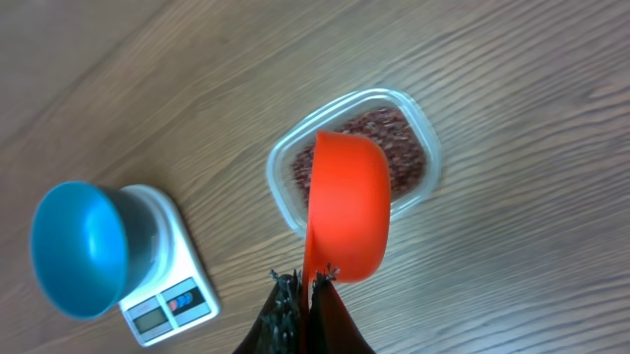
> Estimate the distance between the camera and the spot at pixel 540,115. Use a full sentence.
The distance between the lens and the spot at pixel 540,115 is 30.9 centimetres.
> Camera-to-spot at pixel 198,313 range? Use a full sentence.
From the lens, the spot at pixel 198,313 is about 43.1 centimetres away.
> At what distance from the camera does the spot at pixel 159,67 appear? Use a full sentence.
In camera coordinates, the spot at pixel 159,67 has a depth of 46.8 centimetres.
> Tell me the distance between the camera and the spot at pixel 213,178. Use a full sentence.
The estimated depth of the spot at pixel 213,178 from the camera is 43.8 centimetres.
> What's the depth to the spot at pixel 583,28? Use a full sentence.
Relative to the camera, the spot at pixel 583,28 sits at a depth of 29.7 centimetres.
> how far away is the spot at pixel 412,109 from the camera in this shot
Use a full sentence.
The picture puts the spot at pixel 412,109 at a depth of 27.9 centimetres.
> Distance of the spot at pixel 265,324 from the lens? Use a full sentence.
The camera sees the spot at pixel 265,324 at a depth of 6.3 centimetres.
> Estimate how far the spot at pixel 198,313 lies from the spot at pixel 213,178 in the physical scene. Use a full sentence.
In the real scene, the spot at pixel 213,178 and the spot at pixel 198,313 are separated by 18.4 centimetres, point to point.
